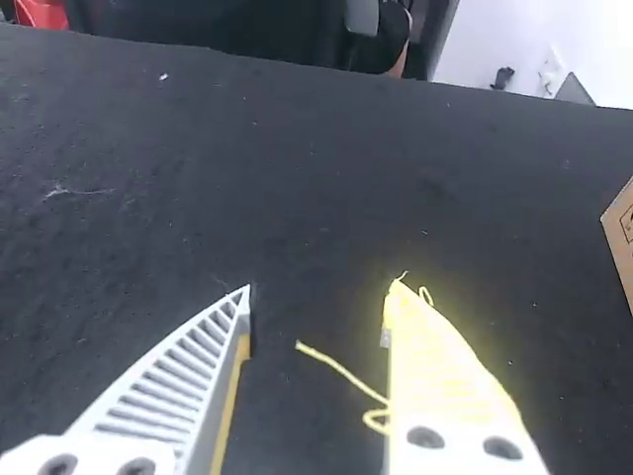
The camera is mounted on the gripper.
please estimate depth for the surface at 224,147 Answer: About 0.341m
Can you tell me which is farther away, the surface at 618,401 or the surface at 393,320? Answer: The surface at 618,401
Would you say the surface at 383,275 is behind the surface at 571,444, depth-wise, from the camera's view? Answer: Yes
